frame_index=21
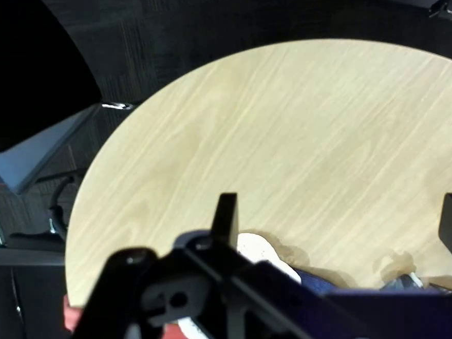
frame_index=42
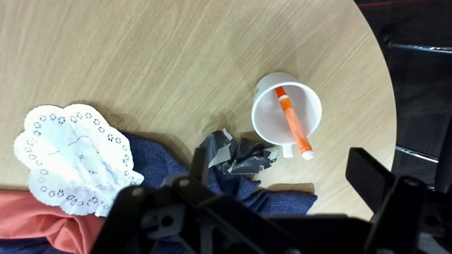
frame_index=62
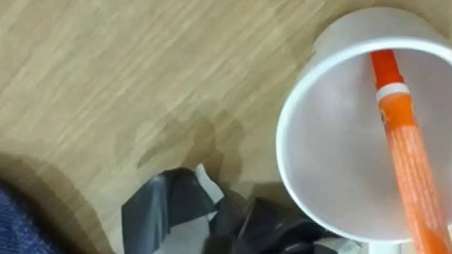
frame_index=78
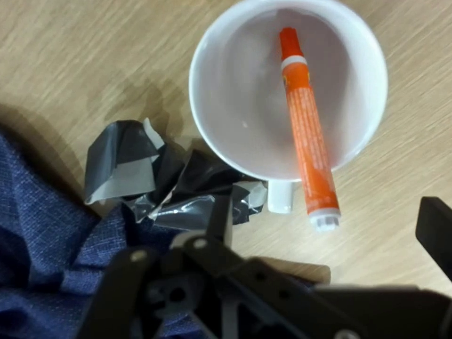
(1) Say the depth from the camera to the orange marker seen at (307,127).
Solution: 16.1 cm, roughly.
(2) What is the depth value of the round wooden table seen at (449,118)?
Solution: 24.2 cm or so.
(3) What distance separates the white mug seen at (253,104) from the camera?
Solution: Estimated at 20.4 cm.
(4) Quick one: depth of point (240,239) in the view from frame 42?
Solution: About 7.8 cm.
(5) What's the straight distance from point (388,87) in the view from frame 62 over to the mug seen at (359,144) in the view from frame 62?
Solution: About 3.3 cm apart.
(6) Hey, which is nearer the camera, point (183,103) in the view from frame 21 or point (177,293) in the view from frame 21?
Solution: I'd say point (177,293) in the view from frame 21.
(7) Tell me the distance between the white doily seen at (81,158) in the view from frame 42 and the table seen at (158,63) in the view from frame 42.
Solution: Approximately 22.8 cm.
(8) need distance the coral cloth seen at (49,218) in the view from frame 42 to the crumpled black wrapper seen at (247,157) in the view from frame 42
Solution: Somewhere around 40.7 cm.
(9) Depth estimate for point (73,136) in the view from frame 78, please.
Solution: The depth is 28.5 cm.
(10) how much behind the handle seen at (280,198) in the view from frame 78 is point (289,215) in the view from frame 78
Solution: I'd say 11.1 cm.
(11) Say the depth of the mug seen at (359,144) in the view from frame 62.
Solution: Its depth is about 30.5 cm.
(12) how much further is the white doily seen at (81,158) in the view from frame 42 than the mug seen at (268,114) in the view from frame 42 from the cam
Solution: About 7.0 cm.
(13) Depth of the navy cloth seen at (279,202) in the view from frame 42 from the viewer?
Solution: It's roughly 49.9 cm from the lens.
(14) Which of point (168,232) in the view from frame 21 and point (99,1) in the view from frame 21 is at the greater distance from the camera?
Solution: Point (99,1) in the view from frame 21 is further away.
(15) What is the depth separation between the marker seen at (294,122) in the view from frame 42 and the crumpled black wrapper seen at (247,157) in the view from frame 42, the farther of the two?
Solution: Estimated 9.4 cm.
